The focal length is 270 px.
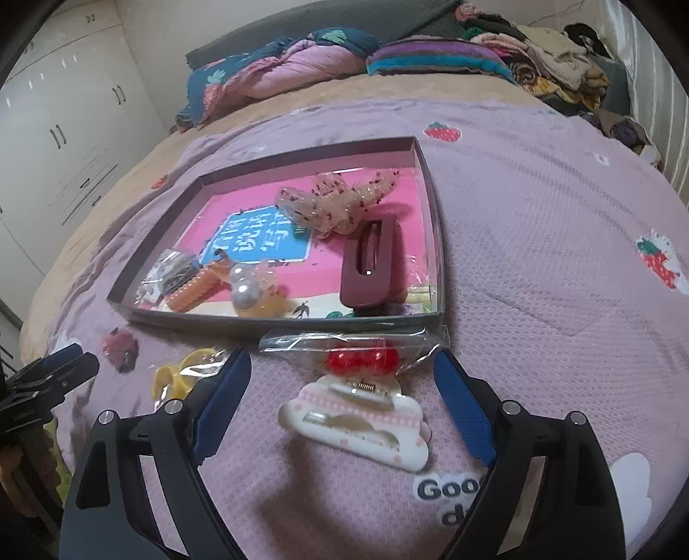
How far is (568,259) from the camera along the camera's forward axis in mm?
152

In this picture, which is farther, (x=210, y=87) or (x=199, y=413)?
(x=210, y=87)

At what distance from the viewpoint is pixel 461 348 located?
0.456 ft

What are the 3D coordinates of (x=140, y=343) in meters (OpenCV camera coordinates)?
(-0.192, 0.057, 0.193)

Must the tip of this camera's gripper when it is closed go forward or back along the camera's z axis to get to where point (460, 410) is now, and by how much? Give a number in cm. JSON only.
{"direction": "back", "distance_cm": 4.4}

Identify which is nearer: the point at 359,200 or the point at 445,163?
the point at 359,200

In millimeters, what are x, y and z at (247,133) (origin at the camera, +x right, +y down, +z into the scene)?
(-215, -341, 505)

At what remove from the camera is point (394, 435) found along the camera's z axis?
0.338 feet

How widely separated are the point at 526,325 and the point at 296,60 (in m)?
1.34

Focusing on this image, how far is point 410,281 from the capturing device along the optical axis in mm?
176

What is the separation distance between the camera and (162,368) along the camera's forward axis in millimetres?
157

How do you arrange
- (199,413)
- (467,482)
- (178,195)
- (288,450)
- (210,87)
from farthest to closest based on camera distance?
(210,87) → (178,195) → (288,450) → (467,482) → (199,413)

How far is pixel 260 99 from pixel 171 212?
3.556ft

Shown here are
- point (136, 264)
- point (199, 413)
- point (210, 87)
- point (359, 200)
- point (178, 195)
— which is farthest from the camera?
point (210, 87)

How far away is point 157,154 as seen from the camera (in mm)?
978

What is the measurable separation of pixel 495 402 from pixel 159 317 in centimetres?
21.2

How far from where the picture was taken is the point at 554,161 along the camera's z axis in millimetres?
234

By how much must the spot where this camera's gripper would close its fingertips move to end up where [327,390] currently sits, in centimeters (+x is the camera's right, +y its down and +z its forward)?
(-0.8, 1.4, -1.2)

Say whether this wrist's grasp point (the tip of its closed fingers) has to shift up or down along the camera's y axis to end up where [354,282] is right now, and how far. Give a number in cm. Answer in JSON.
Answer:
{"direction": "up", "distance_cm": 3.7}

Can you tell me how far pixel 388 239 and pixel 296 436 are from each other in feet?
0.44

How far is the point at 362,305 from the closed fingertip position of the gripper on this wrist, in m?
0.03

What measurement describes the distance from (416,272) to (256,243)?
0.485 feet

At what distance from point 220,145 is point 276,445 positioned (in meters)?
0.61

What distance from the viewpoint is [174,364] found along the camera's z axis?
0.17 metres

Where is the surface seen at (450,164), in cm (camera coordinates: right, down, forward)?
(12.5, -13.7, 26.4)

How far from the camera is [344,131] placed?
0.39 metres
